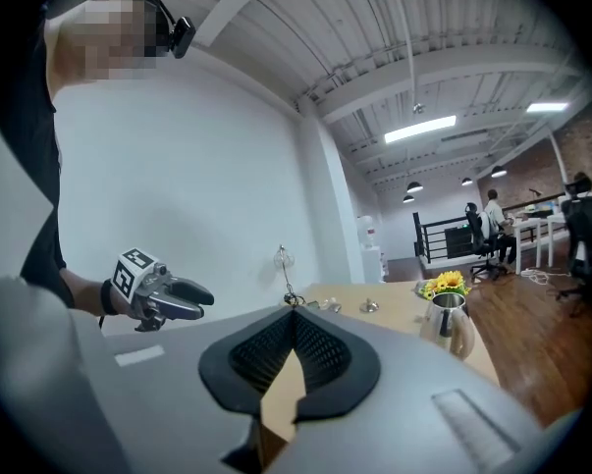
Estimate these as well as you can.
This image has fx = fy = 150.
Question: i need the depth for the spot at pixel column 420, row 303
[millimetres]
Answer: About 547 mm from the camera.

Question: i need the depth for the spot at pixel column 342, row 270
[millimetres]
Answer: About 1411 mm from the camera.

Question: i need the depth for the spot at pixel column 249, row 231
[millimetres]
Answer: About 862 mm from the camera.

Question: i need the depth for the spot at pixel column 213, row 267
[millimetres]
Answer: About 649 mm from the camera.

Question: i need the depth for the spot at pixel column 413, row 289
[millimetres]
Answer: About 697 mm from the camera.

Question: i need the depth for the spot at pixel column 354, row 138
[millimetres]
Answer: About 2582 mm from the camera.

